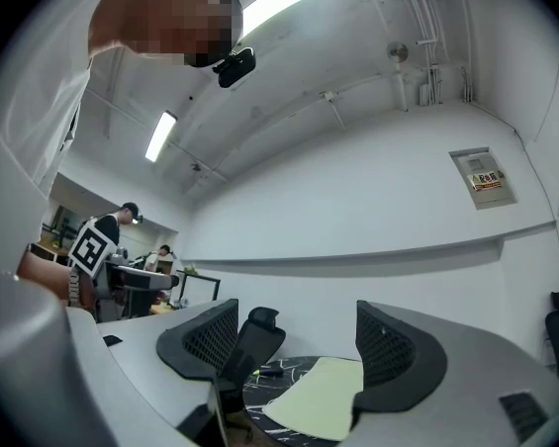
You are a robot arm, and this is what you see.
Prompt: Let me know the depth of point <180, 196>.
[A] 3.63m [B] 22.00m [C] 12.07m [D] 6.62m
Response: [A]

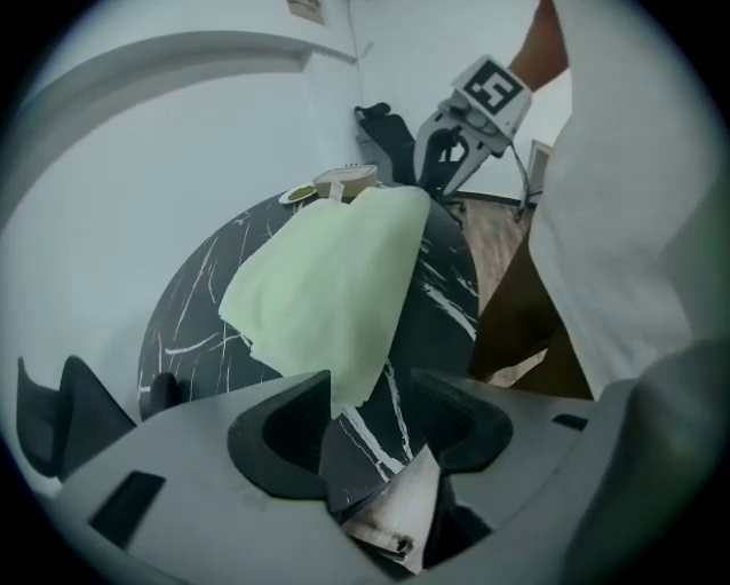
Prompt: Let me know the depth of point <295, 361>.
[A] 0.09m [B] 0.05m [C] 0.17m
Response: [C]

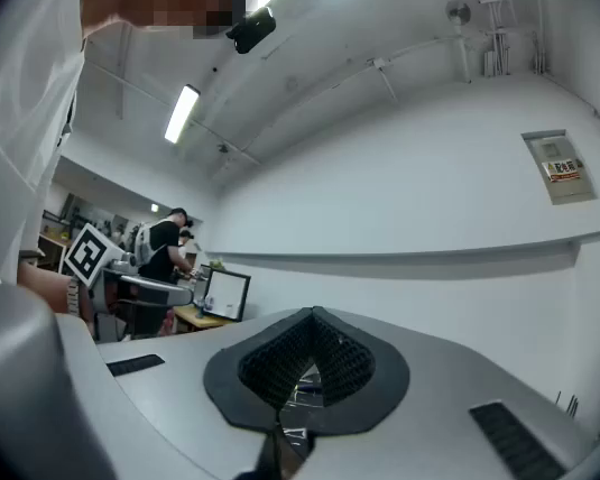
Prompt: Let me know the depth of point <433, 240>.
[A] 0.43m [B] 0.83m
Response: [B]

